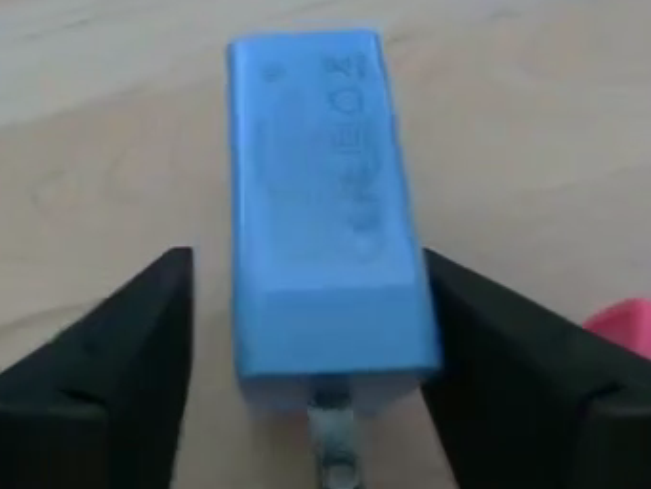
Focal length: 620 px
Q1. how far sideways is the light blue block located at <335, 312> from the tool tip
A1. For the light blue block located at <335, 312>: 0.3 centimeters to the right.

